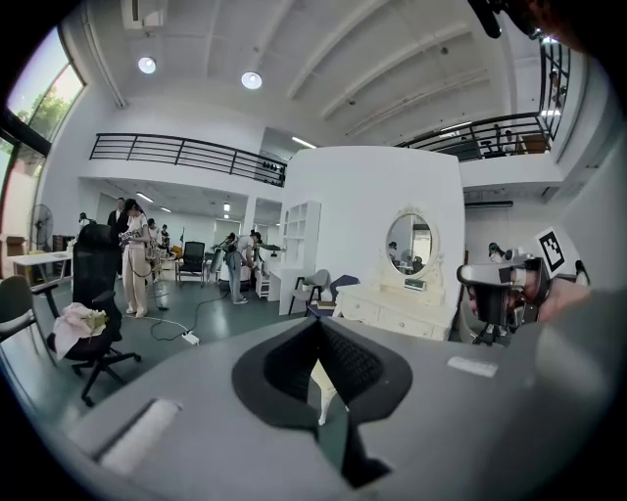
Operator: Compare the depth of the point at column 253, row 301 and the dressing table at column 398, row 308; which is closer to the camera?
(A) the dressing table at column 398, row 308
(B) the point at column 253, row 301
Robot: A
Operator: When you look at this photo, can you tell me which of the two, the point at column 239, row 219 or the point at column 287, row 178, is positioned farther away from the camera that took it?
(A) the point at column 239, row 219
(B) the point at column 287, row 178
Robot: A
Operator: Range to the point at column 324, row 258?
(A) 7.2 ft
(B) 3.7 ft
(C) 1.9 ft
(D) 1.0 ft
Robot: A
